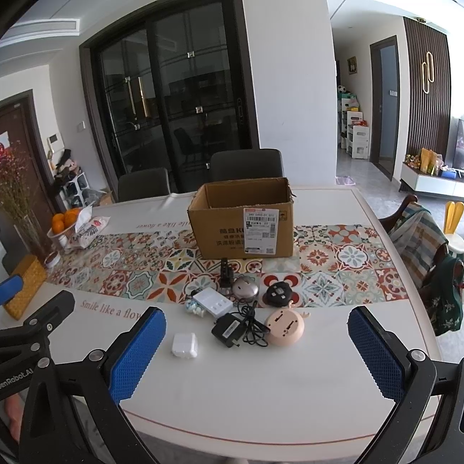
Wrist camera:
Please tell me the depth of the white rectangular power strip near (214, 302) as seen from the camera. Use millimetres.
428 millimetres
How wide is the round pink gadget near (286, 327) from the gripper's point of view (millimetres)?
62 millimetres
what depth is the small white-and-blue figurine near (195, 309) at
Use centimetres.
41.9 centimetres
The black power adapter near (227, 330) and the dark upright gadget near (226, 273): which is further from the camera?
the dark upright gadget
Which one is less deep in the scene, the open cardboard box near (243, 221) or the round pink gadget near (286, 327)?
the round pink gadget
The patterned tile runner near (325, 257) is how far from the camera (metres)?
0.525 metres
